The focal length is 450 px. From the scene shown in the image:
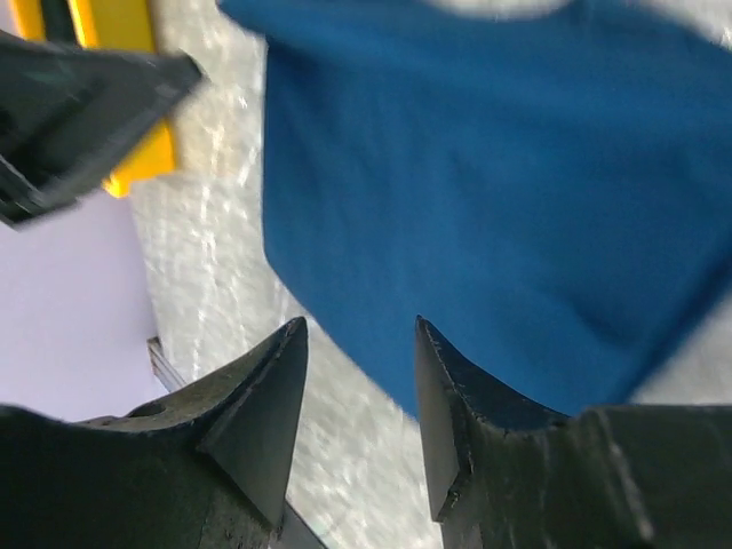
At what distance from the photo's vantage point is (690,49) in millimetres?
130

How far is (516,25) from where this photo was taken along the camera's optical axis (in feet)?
0.511

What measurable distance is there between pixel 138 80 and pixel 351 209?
0.362 feet

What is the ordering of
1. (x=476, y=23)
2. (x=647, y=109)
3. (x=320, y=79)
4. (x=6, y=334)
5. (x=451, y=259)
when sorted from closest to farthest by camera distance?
(x=647, y=109) < (x=476, y=23) < (x=451, y=259) < (x=320, y=79) < (x=6, y=334)

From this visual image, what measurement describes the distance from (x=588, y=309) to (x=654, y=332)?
2.2cm

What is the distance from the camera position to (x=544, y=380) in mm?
180

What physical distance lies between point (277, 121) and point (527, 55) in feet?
0.485

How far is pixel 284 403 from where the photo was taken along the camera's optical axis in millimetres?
113

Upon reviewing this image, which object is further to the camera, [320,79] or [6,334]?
[6,334]

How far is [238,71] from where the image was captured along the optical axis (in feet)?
1.052

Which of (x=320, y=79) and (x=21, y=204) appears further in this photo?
(x=320, y=79)

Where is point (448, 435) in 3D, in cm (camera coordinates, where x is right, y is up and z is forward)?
(1.3, -2.8, 7.7)

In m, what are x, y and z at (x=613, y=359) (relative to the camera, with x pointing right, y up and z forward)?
(0.087, -0.032, 0.163)

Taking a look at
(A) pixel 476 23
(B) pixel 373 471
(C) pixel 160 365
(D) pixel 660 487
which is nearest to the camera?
(D) pixel 660 487

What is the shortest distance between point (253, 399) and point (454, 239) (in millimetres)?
129

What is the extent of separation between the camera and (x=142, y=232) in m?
0.610

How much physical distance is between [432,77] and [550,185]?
65 millimetres

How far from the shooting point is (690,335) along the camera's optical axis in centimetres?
15.7

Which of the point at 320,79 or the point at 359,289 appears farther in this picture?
the point at 359,289

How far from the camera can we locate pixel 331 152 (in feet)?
0.770

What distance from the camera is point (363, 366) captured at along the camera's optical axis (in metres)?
0.261

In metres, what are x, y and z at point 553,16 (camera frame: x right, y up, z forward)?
(0.060, 0.087, 0.151)

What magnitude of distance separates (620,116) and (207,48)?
12.40 inches
